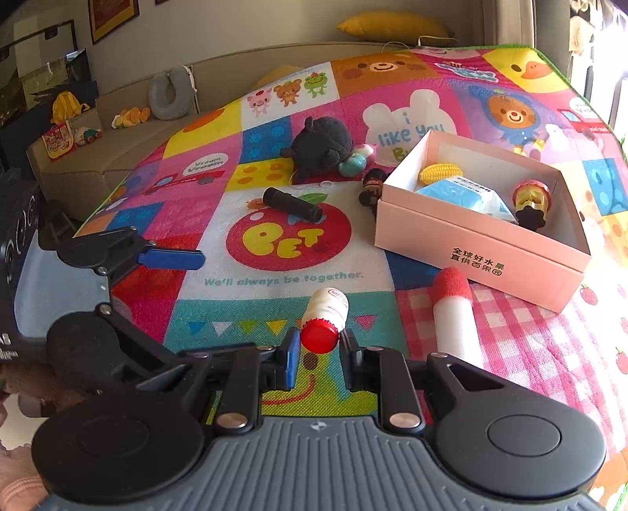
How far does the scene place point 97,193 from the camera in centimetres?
100.0

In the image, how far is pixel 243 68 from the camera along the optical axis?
1.07 metres

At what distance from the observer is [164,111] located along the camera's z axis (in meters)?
1.22

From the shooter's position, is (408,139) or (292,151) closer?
(292,151)

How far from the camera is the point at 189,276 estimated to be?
266 millimetres

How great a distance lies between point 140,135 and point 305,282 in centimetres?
136.3

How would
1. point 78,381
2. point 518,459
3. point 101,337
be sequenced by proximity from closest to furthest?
point 518,459
point 78,381
point 101,337

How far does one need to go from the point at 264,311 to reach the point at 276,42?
1402mm

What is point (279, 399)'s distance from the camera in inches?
7.04

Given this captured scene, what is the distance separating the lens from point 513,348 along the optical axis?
186 mm

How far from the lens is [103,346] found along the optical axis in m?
0.12

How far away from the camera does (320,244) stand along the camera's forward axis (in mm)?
291

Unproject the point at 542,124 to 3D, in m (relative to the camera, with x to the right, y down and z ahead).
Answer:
(0.368, -0.231, 0.333)

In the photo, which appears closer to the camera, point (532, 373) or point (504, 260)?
point (532, 373)

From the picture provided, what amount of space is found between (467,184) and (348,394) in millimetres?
244

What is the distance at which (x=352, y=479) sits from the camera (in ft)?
0.13

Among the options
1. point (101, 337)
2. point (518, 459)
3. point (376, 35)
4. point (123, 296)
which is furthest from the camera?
point (376, 35)

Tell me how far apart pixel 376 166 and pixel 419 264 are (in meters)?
0.21

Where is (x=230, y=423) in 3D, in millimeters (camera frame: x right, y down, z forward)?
(-19, 34, 54)

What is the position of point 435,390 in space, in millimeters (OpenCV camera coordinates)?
(35, 37, 77)

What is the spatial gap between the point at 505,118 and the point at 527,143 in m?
0.05

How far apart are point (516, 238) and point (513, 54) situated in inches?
24.53

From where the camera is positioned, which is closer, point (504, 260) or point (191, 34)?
point (504, 260)
